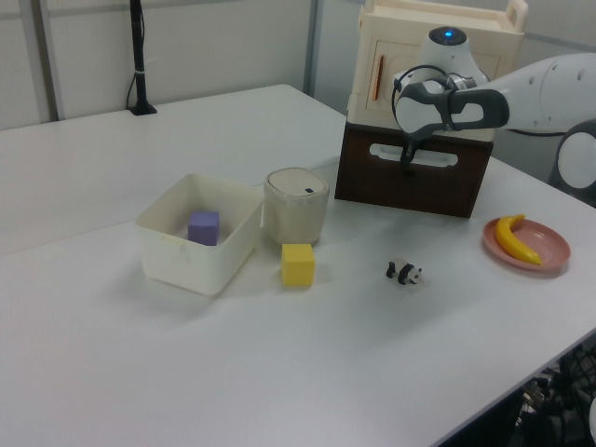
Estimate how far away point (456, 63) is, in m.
1.016
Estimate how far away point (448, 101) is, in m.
0.919
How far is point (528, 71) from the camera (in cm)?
82.5
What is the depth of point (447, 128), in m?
0.945
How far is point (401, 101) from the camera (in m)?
1.012
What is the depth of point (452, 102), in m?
0.913
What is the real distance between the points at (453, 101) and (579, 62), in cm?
20.0
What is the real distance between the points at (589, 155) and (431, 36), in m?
0.462
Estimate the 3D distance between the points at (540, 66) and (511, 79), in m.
0.043
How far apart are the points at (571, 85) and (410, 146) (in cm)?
48.9
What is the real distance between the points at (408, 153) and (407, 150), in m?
0.016
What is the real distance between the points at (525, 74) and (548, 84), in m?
0.053
